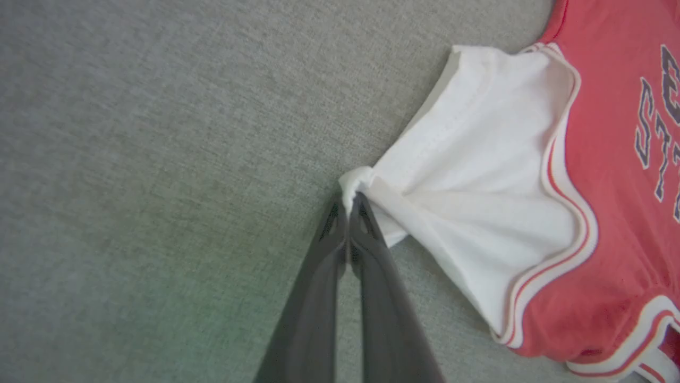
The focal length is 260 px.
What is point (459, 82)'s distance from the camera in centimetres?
11.6

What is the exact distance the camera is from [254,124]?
3.75 inches

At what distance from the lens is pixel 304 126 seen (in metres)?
0.100

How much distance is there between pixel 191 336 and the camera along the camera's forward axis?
0.091 m

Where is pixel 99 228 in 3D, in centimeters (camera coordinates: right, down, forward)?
(-8.0, 1.6, 8.3)

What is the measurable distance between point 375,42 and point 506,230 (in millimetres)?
104

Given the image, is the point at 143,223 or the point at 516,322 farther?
the point at 516,322

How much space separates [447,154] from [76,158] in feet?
0.462

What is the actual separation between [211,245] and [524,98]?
15.7 cm

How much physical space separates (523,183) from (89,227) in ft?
0.589

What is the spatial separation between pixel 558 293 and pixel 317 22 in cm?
17.1

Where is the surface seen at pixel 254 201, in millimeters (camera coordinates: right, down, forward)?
(-31, 8, 95)

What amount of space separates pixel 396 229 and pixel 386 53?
75 millimetres

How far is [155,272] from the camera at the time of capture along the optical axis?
0.087m

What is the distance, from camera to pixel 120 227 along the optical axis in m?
0.084

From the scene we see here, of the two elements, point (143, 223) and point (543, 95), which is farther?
point (543, 95)

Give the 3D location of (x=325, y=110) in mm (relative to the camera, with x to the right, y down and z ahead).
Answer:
(-6, -28, 102)

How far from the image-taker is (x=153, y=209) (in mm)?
87

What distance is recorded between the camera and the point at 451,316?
0.119m

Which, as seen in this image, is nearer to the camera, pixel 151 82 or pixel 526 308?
pixel 151 82

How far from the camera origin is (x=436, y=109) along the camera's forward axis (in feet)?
0.370
